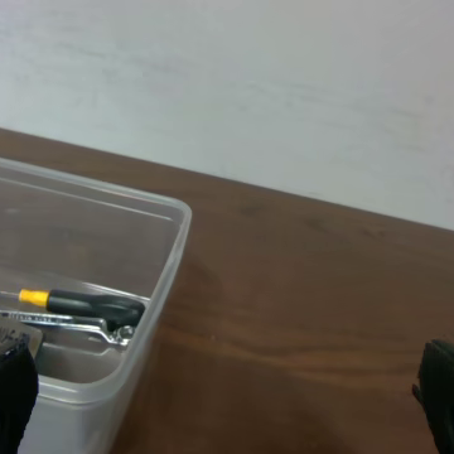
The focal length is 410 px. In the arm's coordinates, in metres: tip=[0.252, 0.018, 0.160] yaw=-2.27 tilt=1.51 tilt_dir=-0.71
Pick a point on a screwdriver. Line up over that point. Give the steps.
Screwdriver: pixel (120, 309)
Where the gripper would land: below the image
Error right in the image ≈ -0.058 m
Error up in the image ≈ 0.185 m
Image right, in the arm's axes = (cos(yaw), sin(yaw)) = (cos(-2.27), sin(-2.27)) = (-0.644, -0.765)
Image up, in the arm's axes = (-sin(yaw), cos(yaw)) = (0.765, -0.644)
Move = error right × image right + error up × image up = -0.058 × (-0.644, -0.765) + 0.185 × (0.765, -0.644) = (0.179, -0.075) m
Goal = tip + move = (0.252, 0.018) + (0.179, -0.075) = (0.431, -0.057) m
Distance to move = √(0.179² + (-0.075)²) = 0.194 m
Lined up before the move (within 0.02 m)? 0.194 ≥ 0.02, so no
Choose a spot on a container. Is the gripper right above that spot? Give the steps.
Container: pixel (11, 226)
Where the gripper would land: below the image
Error right in the image ≈ -0.163 m
Error up in the image ≈ 0.237 m
Image right, in the arm's axes = (cos(yaw), sin(yaw)) = (cos(-2.27), sin(-2.27)) = (-0.644, -0.765)
Image up, in the arm's axes = (-sin(yaw), cos(yaw)) = (0.765, -0.644)
Move = error right × image right + error up × image up = -0.163 × (-0.644, -0.765) + 0.237 × (0.765, -0.644) = (0.286, -0.028) m
Goal = tip + move = (0.252, 0.018) + (0.286, -0.028) = (0.538, -0.010) m
Distance to move = √(0.286² + (-0.028)²) = 0.287 m
Lined up (within 0.02 m)? 0.287 ≥ 0.02, so no
